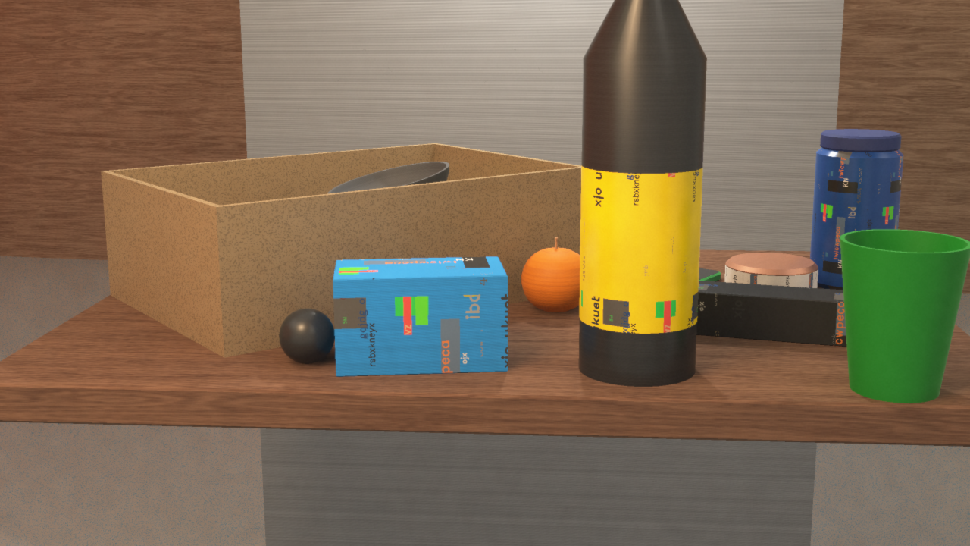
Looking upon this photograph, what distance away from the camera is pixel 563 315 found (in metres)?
1.045

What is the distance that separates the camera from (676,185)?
32.28 inches

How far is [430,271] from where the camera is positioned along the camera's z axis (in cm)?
87.9

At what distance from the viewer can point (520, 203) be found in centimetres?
107.4

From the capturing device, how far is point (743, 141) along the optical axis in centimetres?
156.7

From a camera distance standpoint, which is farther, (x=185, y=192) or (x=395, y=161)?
(x=395, y=161)

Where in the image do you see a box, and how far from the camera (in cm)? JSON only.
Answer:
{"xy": [420, 316], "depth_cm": 86.8}

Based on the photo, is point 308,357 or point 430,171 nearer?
point 308,357

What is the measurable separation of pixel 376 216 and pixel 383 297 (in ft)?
0.456

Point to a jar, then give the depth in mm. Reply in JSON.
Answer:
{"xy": [852, 192], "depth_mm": 1101}

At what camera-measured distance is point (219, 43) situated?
4.207 m

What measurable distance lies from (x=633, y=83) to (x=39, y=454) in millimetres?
2081

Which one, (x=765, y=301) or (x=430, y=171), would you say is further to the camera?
(x=430, y=171)

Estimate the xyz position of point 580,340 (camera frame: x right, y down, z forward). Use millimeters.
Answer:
(72, 51, 881)

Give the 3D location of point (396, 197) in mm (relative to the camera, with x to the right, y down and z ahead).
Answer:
(-75, -64, 993)

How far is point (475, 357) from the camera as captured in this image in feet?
2.883

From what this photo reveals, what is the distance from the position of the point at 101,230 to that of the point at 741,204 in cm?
339.0

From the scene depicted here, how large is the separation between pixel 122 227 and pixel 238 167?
14.8 centimetres

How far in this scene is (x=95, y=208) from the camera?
4.441m
